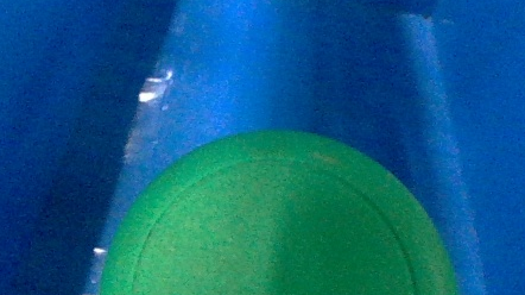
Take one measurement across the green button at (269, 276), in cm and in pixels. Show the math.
Real span ≈ 4.9 cm
Endpoints: (102, 276), (455, 276)
Span in the image = 455 - 102 = 353 px
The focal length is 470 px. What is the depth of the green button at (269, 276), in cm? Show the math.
Depth = focal length · real span / span in the image = 470 · 4.9 / 353 = 6.5 cm
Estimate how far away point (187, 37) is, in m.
0.444
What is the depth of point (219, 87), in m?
0.412
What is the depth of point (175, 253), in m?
0.065
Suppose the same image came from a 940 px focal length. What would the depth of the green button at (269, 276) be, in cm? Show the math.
Depth = focal length · real span / span in the image = 940 · 4.9 / 353 = 13.0 cm
